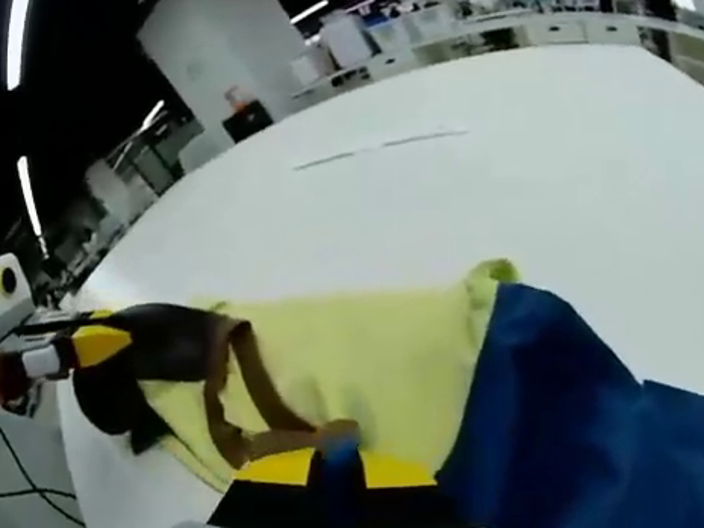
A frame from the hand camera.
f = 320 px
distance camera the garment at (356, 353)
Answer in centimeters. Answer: The depth is 16.2 centimetres.
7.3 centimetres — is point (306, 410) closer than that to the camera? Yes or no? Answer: no
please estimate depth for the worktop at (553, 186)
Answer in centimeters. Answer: Approximately 20.9 centimetres.
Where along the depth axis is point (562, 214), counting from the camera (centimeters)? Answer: Roughly 18.5 centimetres from the viewpoint.
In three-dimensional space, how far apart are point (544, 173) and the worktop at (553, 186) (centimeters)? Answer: I'd say 2.3 centimetres.
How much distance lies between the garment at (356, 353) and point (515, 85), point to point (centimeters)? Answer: Estimated: 49.5 centimetres.
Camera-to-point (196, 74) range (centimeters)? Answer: About 248.4 centimetres from the camera.
